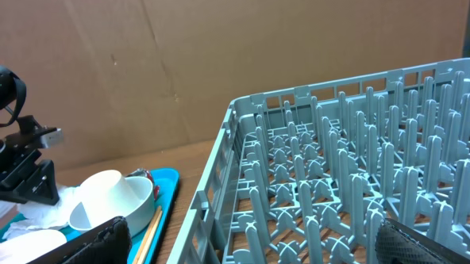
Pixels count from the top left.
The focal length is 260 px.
Question for the scene: gripper goes 50 cm ahead in its facing direction — is the white cup still beyond it? Format: JSON
=> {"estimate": false}
Is the target, the white cup, left or right of where the fingers are? Format: JSON
=> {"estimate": "left"}
